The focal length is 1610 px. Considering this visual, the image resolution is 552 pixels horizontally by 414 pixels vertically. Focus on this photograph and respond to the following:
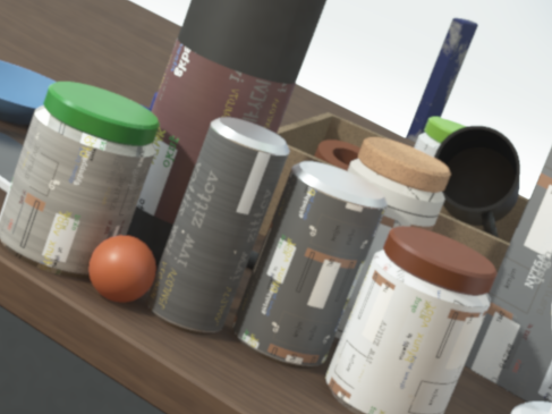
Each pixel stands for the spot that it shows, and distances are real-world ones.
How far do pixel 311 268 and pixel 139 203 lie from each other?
0.507 feet

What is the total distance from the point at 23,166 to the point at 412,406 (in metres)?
0.29

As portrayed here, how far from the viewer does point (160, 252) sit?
1.11 m

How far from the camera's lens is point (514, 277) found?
115.0 cm

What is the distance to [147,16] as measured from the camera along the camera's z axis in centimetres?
205.0

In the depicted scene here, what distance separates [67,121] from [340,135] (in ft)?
1.61

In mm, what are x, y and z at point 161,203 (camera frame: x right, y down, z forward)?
(-78, -2, 1104)

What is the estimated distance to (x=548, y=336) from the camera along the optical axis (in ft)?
3.73

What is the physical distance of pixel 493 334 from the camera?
1160mm

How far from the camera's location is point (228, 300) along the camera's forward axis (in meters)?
1.04

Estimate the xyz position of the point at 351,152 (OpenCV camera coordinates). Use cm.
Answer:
(6.4, -4.6, 136.0)

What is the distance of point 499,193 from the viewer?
1414 millimetres

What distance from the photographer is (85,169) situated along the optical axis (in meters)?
1.02

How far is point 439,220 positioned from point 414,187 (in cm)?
17.6

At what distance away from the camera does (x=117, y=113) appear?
1.04m

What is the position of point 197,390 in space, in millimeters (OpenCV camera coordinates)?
(-47, 110, 963)
